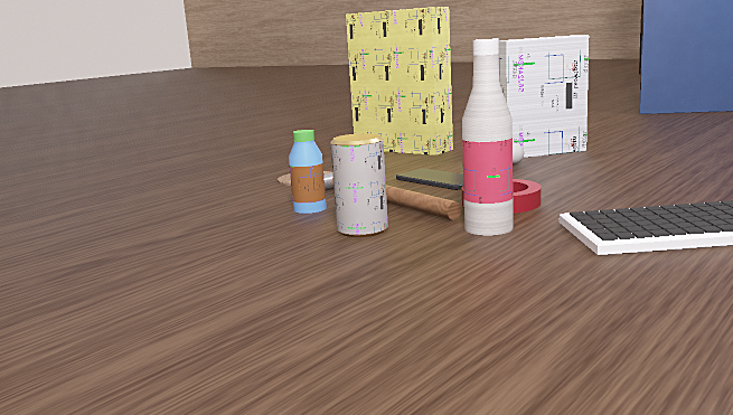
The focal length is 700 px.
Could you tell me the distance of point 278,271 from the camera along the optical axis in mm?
768

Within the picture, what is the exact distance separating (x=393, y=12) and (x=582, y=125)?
0.422m

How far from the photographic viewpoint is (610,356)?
532 mm

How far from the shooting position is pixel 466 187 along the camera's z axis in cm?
85.4

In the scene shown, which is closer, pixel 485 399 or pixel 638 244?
pixel 485 399

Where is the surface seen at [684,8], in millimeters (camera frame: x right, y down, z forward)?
(749, -469, 1650)

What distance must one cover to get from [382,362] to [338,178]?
358mm

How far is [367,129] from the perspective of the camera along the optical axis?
146.8 centimetres

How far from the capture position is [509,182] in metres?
0.843

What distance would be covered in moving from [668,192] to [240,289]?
63.0cm

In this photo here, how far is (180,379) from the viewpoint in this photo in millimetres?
537

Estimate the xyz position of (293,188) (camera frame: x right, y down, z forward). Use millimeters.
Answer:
(-105, -27, 1005)

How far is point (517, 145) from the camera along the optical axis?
1227mm

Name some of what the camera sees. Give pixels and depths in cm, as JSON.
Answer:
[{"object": "can", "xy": [359, 185], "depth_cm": 85.2}, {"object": "phone", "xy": [433, 178], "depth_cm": 113.9}, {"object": "bottle", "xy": [487, 148], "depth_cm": 82.1}]

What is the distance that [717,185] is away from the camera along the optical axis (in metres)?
1.015

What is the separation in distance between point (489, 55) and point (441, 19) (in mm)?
559
